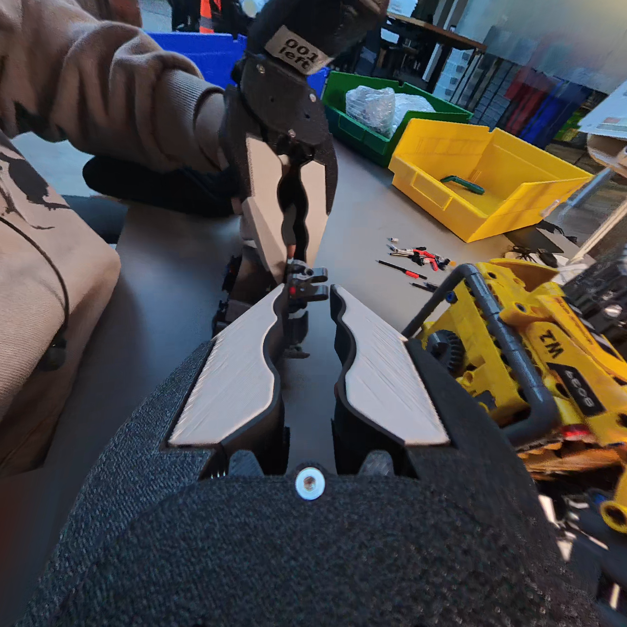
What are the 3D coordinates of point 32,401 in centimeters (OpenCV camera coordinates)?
(-15.5, 4.9, 14.5)

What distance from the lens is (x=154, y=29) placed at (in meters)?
3.323

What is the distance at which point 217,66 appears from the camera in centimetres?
52.2

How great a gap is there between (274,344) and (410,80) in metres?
5.500

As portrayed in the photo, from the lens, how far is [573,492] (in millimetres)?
144

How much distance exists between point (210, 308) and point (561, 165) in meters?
0.671

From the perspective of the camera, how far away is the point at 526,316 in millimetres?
110

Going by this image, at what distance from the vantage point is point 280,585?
0.040m

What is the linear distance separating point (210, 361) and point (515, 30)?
19.207ft

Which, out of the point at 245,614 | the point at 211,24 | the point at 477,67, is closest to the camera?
the point at 245,614

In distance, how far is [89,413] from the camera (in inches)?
6.39

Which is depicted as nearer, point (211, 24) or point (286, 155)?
point (286, 155)

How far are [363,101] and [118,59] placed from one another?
44.1cm

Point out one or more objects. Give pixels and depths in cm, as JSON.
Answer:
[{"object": "blue bin", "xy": [197, 47], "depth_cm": 46.7}]

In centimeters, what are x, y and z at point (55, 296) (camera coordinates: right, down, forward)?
(-14.6, -1.0, 14.9)

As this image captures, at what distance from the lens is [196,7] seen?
2058mm

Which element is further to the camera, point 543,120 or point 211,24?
point 543,120

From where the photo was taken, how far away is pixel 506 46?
367.5 centimetres
